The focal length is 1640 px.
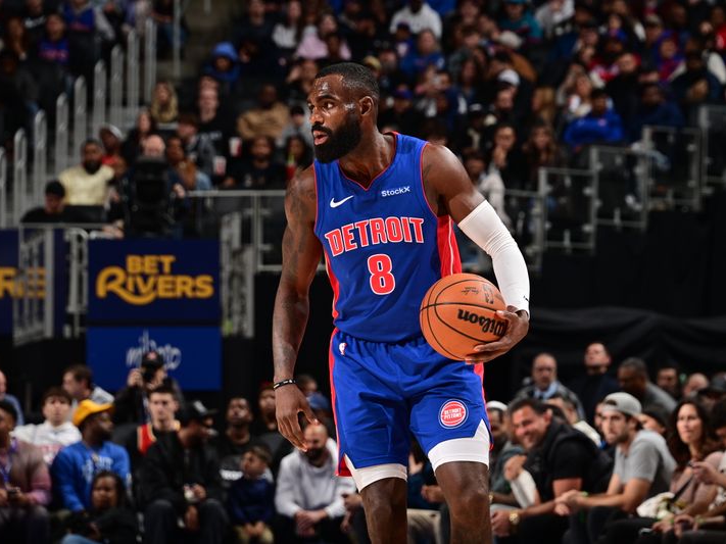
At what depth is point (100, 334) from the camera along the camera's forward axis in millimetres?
15839

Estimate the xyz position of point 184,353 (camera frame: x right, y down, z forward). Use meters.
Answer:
(-1.73, 0.79, 15.91)

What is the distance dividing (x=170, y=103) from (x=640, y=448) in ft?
33.2

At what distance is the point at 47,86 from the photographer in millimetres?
21105

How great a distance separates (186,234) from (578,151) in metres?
4.77

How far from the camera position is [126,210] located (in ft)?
53.7

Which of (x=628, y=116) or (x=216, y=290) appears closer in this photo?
(x=216, y=290)

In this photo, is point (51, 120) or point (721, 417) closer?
point (721, 417)

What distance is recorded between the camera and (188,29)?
23.4 meters

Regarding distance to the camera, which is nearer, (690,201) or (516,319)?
(516,319)

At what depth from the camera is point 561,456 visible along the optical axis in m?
12.3

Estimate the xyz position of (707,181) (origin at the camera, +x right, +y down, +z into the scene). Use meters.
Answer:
(4.19, -1.11, 19.93)

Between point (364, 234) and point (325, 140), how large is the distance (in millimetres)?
457

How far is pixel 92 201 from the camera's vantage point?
18454 millimetres

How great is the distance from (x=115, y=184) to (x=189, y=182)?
80 cm

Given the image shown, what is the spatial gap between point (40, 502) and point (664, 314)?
27.9 ft

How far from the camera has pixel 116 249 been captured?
16.0 metres

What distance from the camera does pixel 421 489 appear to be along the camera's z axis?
522 inches

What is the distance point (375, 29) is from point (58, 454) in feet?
34.7

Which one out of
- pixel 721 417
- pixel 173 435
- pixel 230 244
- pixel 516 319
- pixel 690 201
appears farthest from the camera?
pixel 690 201

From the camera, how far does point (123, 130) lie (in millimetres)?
20970

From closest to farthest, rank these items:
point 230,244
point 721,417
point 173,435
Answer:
point 721,417 < point 173,435 < point 230,244

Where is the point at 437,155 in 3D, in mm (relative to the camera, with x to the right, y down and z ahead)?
(338, -527, 7419)
